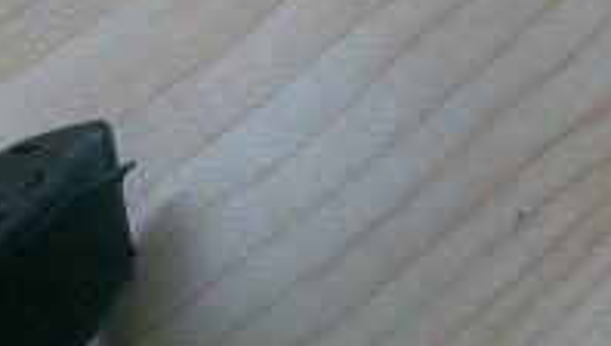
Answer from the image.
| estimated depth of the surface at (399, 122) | 10.3 cm |
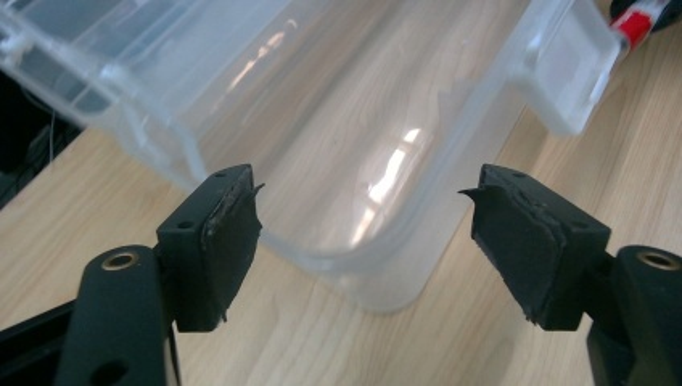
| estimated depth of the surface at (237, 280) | 8.9 cm |
